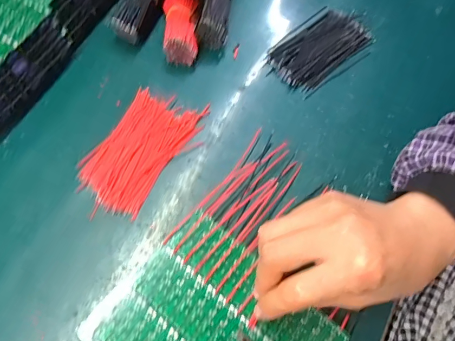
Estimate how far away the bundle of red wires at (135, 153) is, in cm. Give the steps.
Edges: (173, 100), (95, 207)
Actual size: about 11.4 cm
Apparent size = sqrt((173 - 95)^2 + (207 - 100)^2) = 132 px
Focal length: about 390 px
Distance from the camera = focal length * actual size / apparent size = 390 * 11.4 / 132 = 33.7 cm
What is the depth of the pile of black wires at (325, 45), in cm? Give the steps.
Edges: (281, 79), (356, 18)
Actual size: about 9.8 cm
Apparent size = sqrt((356 - 281)^2 + (79 - 18)^2) = 97 px
Distance from the camera = focal length * actual size / apparent size = 390 * 9.8 / 97 = 39.4 cm
